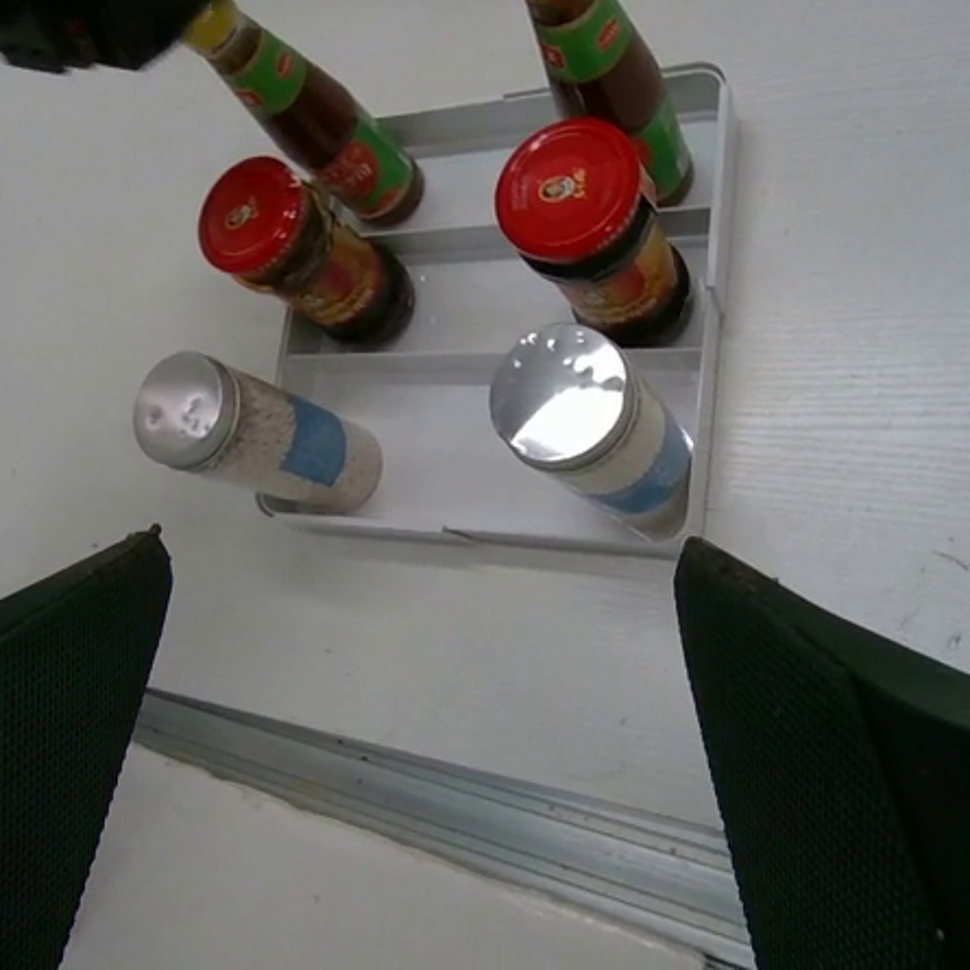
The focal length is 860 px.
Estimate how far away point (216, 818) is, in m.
0.533
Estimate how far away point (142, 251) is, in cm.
69.0
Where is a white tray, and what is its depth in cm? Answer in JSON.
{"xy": [452, 485], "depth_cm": 51.3}
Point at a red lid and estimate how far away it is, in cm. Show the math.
Pixel: (570, 195)
Opposite edges: (515, 244), (625, 135)
Apparent span = sqrt((625 - 515)**2 + (244 - 135)**2) = 155 px
Physical span ~ 6.4 cm
Distance = focal length * physical span / apparent span = 860 * 6.4 / 155 = 35.5 cm
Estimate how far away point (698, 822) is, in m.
0.416
